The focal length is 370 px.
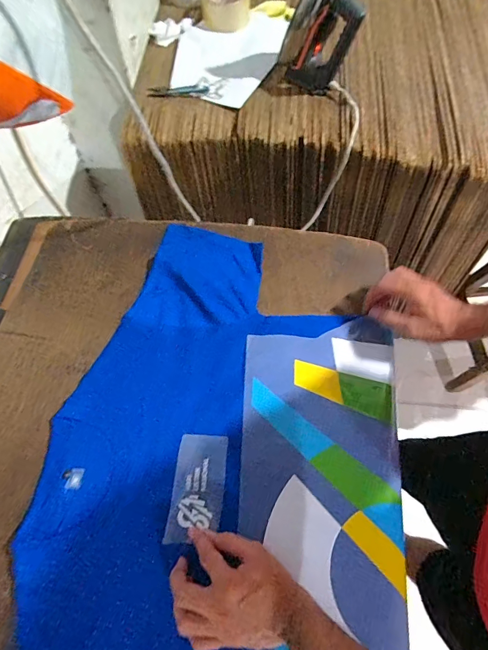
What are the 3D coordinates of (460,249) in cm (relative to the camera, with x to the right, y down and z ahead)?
(52.0, -18.3, 89.4)

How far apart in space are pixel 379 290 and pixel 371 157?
308 mm

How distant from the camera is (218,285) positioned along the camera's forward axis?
0.585 m

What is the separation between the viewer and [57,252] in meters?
0.628

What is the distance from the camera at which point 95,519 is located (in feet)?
1.500

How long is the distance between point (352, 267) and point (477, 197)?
1.159 ft

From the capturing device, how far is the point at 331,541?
45.4 cm

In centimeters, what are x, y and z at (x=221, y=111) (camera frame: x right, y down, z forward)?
(-4.3, -40.8, 71.0)

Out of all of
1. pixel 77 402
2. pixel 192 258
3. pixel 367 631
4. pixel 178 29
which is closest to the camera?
pixel 367 631

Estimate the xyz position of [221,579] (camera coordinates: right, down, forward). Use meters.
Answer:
(-0.024, 0.272, 0.397)

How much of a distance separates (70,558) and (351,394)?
40.8 centimetres

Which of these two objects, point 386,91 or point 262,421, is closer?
point 262,421

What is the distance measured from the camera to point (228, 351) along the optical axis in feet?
1.797

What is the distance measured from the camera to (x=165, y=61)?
758mm

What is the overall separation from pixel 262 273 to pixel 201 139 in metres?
0.293

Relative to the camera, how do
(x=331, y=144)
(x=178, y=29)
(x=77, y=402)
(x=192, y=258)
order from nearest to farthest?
(x=77, y=402) → (x=192, y=258) → (x=331, y=144) → (x=178, y=29)

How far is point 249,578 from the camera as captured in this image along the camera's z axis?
0.389 meters

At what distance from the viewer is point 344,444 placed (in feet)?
1.626

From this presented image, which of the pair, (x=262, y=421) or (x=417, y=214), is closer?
(x=262, y=421)

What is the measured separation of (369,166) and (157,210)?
462 millimetres

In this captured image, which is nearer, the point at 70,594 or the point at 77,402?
the point at 70,594

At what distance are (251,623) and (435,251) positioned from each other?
2.810ft

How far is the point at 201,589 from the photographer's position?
1.306ft
